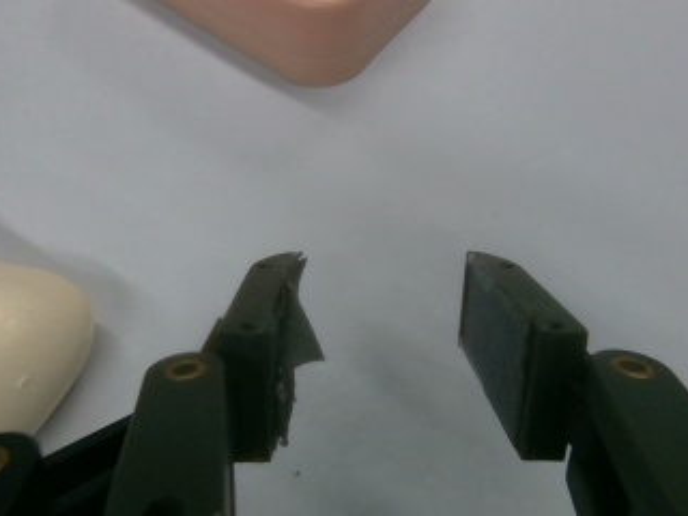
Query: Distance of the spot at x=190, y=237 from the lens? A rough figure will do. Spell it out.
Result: Six inches.
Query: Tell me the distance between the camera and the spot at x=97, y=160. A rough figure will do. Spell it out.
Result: Six inches.
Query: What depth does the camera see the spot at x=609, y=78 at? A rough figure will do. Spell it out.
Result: Seven inches.
